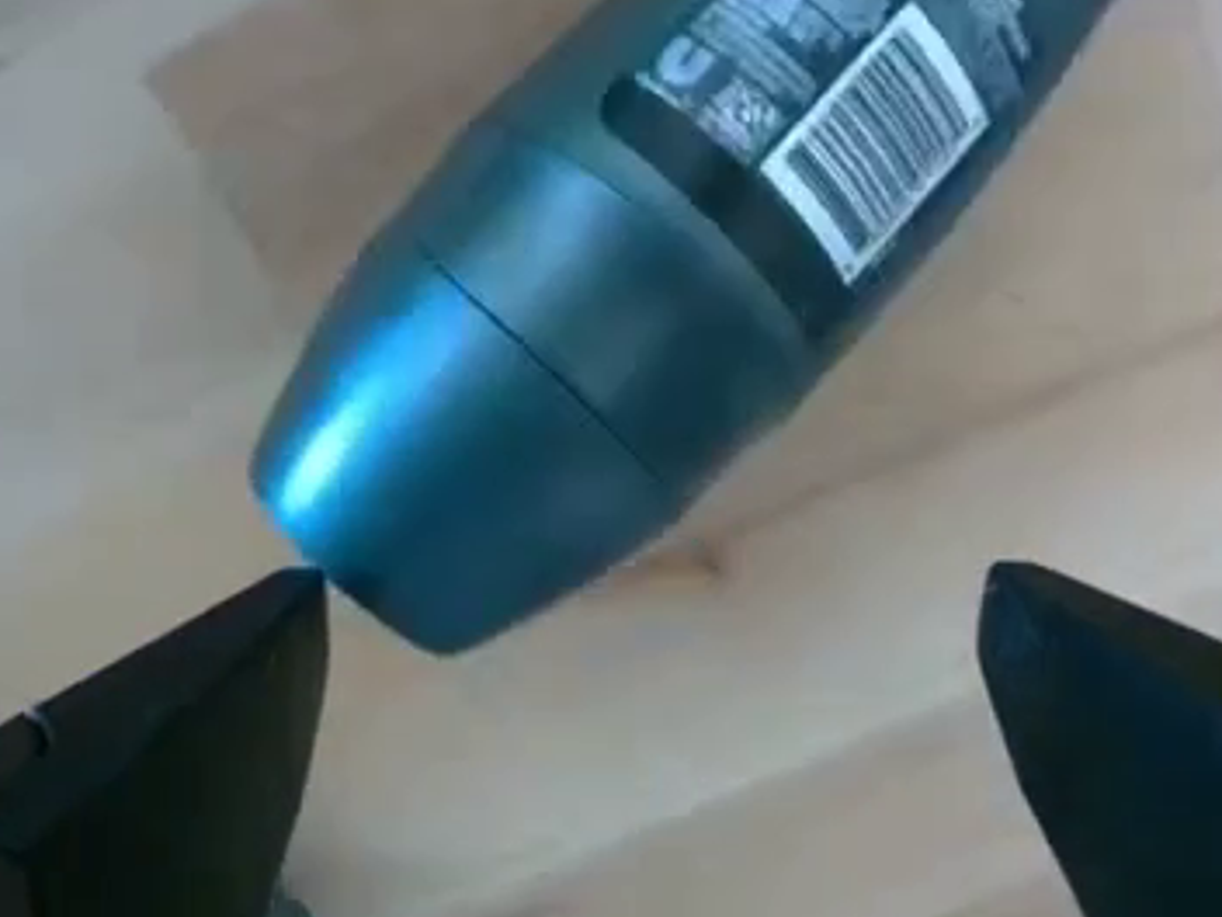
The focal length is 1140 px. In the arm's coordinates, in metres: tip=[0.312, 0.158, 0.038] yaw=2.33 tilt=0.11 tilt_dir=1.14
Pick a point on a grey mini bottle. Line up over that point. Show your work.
Grey mini bottle: pixel (685, 203)
Where the gripper would land: (639, 415)
Gap right in the image ≈ -0.001 m
Gap up in the image ≈ 0.040 m
Image right, in the arm's axes = (cos(yaw), sin(yaw)) = (cos(2.33), sin(2.33)) = (-0.688, 0.725)
Image up, in the arm's axes = (-sin(yaw), cos(yaw)) = (-0.725, -0.688)
Move = gap right · image right + gap up · image up = -0.001 · (-0.688, 0.725) + 0.040 · (-0.725, -0.688) = (-0.028, -0.028) m
New position = tip + move = (0.312, 0.158) + (-0.028, -0.028) = (0.284, 0.130) m
Distance to move = √((-0.028)² + (-0.028)²) = 0.040 m
Lined up to begin with (within 0.02 m)? 0.040 ≥ 0.02, so no
